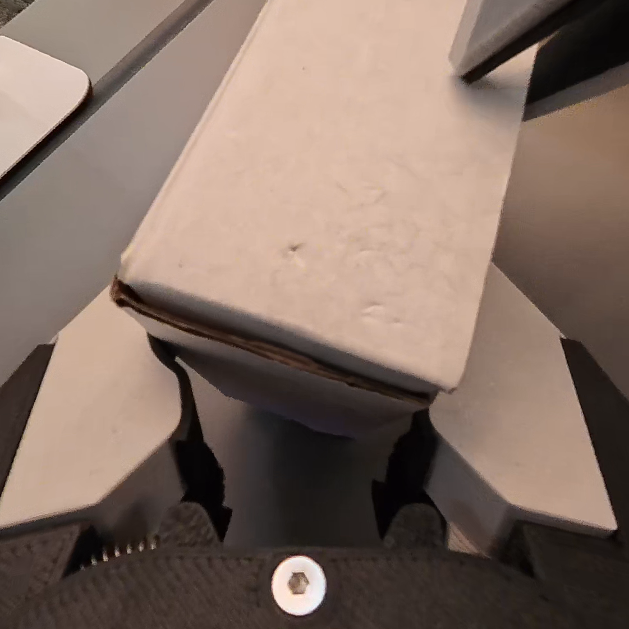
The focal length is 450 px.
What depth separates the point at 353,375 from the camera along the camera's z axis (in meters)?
0.066

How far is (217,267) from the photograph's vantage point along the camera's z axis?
6.3 cm

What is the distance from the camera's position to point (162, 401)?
0.079m

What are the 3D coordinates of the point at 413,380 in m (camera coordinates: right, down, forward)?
(0.013, 0.008, 0.061)

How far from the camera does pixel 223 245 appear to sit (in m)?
0.064

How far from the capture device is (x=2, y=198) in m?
0.264

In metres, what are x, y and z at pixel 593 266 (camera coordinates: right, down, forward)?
(0.103, -0.020, 0.167)

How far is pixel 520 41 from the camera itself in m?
0.061

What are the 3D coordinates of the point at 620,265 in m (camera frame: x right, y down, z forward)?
(0.112, -0.020, 0.165)

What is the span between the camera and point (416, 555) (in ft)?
0.183

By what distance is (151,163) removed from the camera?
9.61 inches

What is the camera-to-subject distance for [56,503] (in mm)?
65
